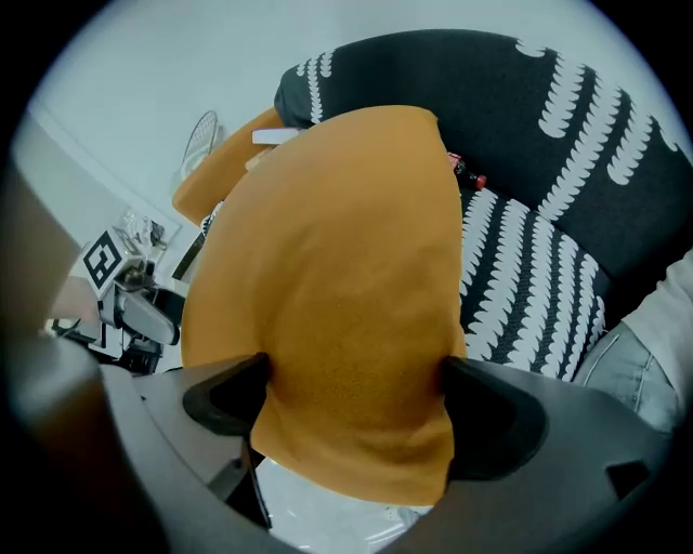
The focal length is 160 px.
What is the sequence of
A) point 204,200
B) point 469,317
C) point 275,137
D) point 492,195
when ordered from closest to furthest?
point 469,317
point 492,195
point 275,137
point 204,200

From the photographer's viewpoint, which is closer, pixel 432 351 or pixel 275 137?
pixel 432 351

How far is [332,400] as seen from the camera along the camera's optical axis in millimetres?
94

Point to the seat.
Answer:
[532,292]

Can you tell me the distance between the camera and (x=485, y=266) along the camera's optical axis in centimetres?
19.6

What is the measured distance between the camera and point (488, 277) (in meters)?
0.189

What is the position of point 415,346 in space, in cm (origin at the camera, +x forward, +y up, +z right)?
(9.2, -4.2, 4.0)

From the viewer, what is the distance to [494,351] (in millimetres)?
153

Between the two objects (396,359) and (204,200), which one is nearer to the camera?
(396,359)

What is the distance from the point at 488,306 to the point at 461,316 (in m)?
0.042

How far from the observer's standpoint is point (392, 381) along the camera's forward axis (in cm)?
8.9

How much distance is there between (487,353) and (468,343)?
3.0 centimetres

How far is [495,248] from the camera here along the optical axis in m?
0.203

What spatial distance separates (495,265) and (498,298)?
0.051 meters

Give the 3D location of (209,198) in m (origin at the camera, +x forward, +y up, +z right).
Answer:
(0.483, 0.311, -0.543)

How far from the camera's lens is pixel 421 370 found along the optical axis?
3.48 inches

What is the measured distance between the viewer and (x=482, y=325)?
169mm

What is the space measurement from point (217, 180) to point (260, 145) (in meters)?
0.214
